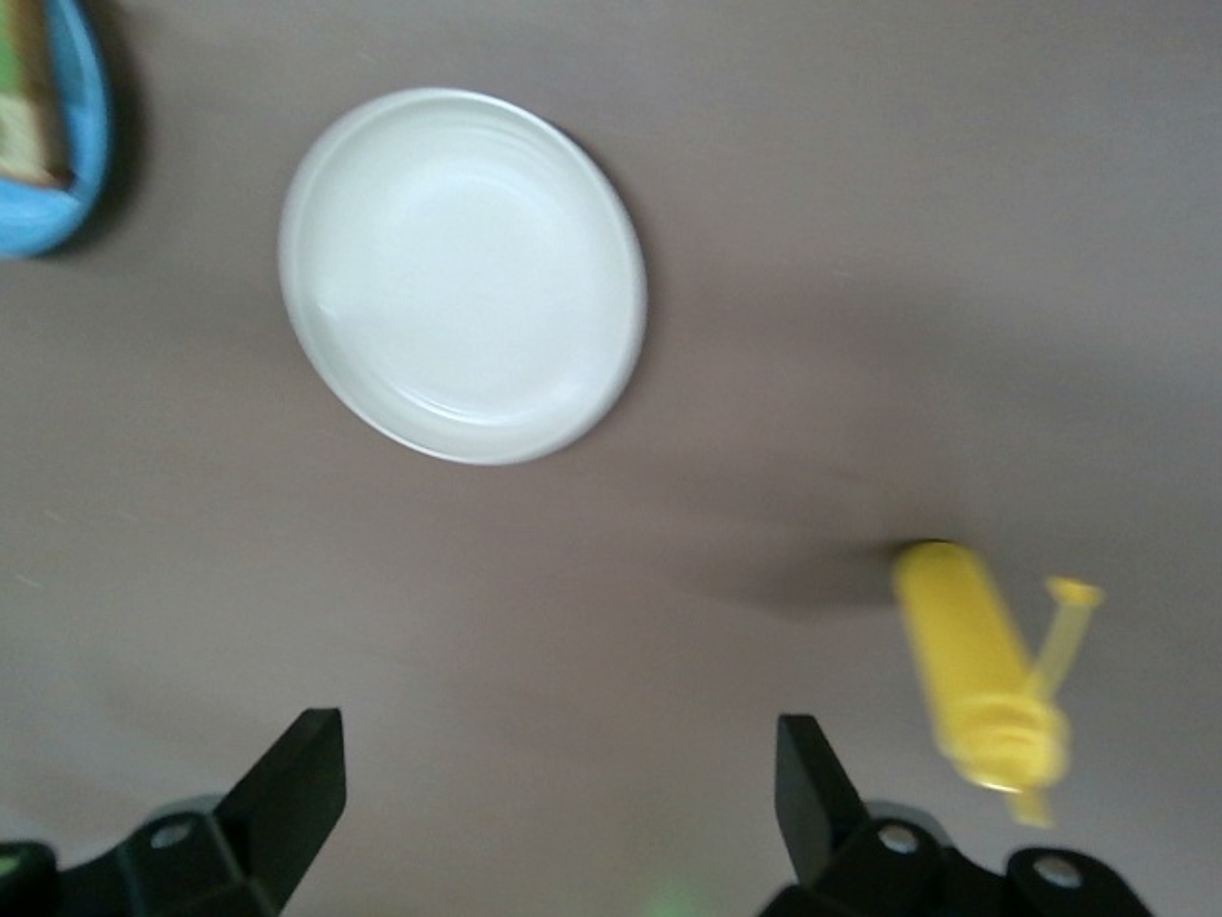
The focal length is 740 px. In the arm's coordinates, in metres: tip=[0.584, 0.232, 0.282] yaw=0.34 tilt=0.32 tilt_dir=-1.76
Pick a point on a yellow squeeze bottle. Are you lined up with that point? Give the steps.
Yellow squeeze bottle: at (999, 725)
Where the gripper would land: (673, 374)
Offset right in the picture ≈ 0.153 m
Offset up in the picture ≈ -0.109 m
Picture right, in the arm's axes = (cos(yaw), sin(yaw)) = (cos(0.34), sin(0.34)) = (0.943, 0.333)
Picture up, in the arm's axes = (-sin(yaw), cos(yaw)) = (-0.333, 0.943)
Move = offset right * picture right + offset up * picture up = 0.153 * (0.943, 0.333) + (-0.109) * (-0.333, 0.943) = (0.181, -0.052) m
New position = tip + move = (0.584, 0.232) + (0.181, -0.052) = (0.765, 0.180) m
Distance to move = sqrt(0.181^2 + (-0.052)^2) = 0.188 m
Lined up (within 0.02 m)? 0.188 >= 0.02, so no
